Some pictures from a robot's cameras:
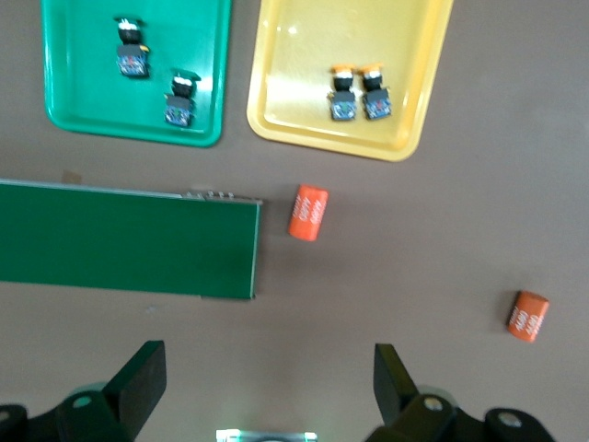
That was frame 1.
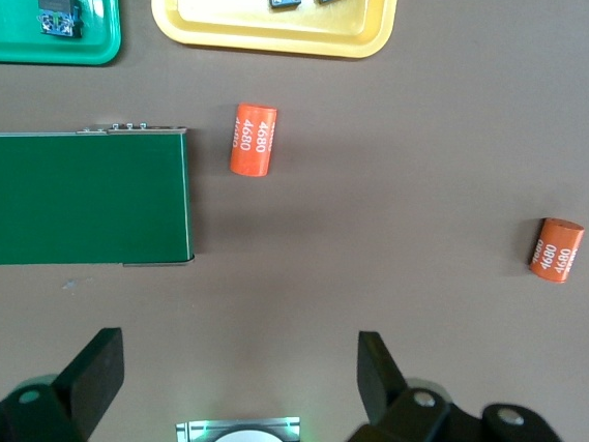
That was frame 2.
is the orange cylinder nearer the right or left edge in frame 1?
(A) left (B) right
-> (B)
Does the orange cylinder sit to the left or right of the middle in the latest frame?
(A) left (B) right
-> (B)
